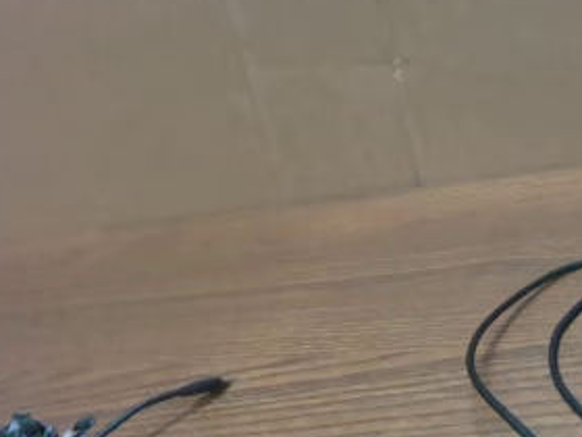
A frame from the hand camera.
greater camera distance (the spot at pixel (350, 296), the spot at pixel (183, 190)): The spot at pixel (183, 190)
more distant: the spot at pixel (422, 217) or the spot at pixel (271, 194): The spot at pixel (271, 194)
camera range to the spot at pixel (188, 65): 68.6 centimeters
the spot at pixel (458, 175) depth (from camera): 63.1 centimeters
